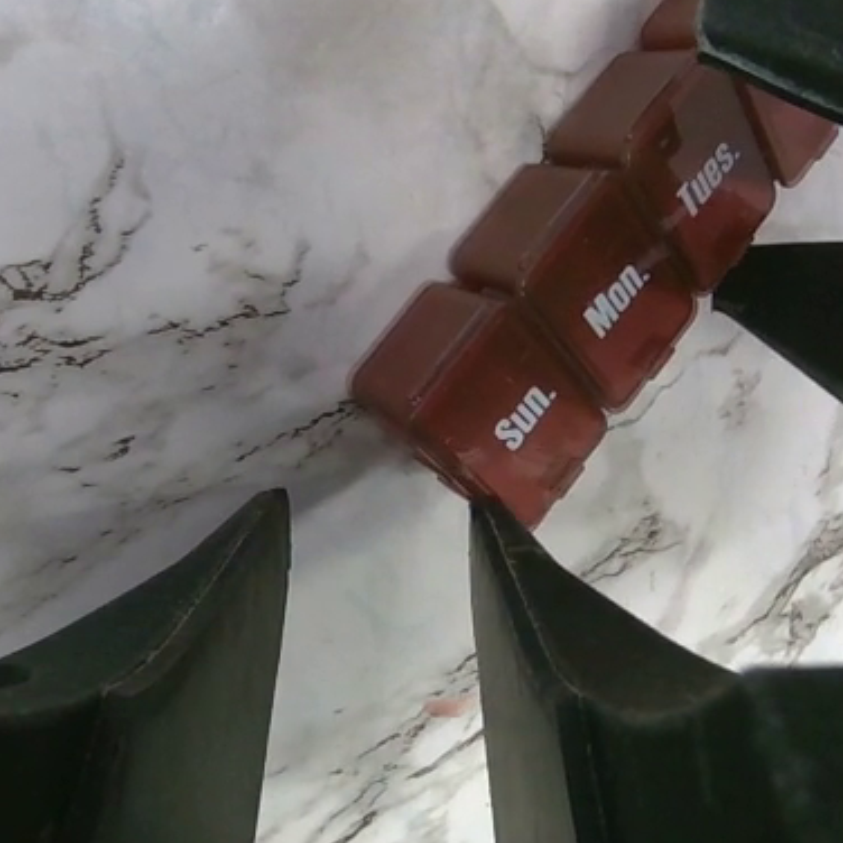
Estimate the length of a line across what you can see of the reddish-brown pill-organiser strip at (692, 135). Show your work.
Actual span ≈ 4.0 cm
Edge pixels: (608, 67), (772, 199)
Span in pixels = √((772 − 608)² + (199 − 67)²) = 211 px
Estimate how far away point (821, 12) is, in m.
0.117
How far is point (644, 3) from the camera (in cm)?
16.5
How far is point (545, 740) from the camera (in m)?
0.062
